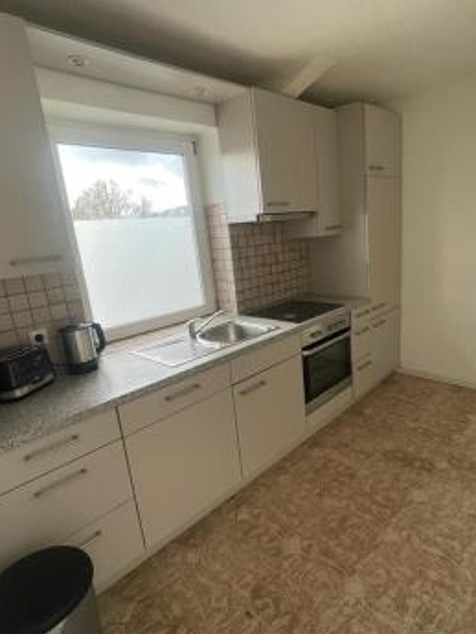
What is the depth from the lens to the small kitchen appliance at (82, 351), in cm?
170.8
